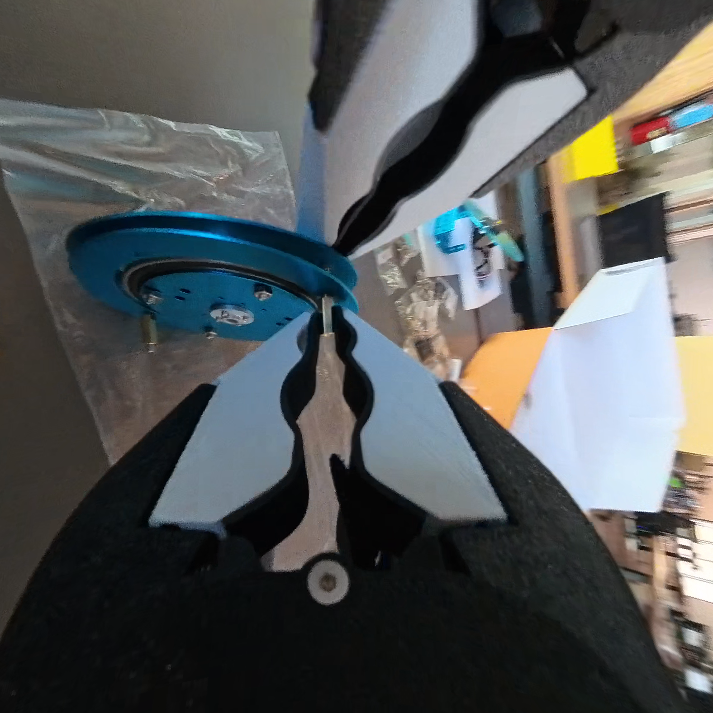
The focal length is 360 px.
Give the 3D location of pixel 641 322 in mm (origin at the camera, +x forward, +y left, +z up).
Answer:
(720, -527, 65)

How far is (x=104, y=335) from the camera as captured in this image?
0.571 feet

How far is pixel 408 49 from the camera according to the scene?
0.08 meters

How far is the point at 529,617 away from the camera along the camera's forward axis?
0.05 meters

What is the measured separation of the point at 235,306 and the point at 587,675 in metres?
0.15

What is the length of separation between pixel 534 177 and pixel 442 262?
0.98 metres

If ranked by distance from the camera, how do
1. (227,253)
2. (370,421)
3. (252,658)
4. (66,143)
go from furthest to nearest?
(66,143)
(227,253)
(370,421)
(252,658)

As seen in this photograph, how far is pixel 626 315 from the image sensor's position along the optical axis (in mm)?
726

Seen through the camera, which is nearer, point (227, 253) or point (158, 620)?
point (158, 620)

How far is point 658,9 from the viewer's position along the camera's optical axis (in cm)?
8.4

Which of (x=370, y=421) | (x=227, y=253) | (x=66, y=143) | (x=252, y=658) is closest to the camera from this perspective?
(x=252, y=658)

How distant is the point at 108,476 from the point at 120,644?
0.109ft

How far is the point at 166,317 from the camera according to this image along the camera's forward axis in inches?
7.07

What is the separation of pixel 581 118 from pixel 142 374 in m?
0.21

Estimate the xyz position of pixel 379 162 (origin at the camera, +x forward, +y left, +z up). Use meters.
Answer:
(0.107, -0.006, 0.057)

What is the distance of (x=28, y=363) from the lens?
0.15m

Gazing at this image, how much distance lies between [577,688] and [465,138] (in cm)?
11.8

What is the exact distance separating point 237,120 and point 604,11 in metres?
0.23

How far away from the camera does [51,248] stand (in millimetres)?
159

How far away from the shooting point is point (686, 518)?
4.77 m

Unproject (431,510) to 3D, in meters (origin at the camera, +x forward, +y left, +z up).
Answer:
(0.066, -0.013, -0.027)

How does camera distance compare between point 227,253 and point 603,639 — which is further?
point 227,253
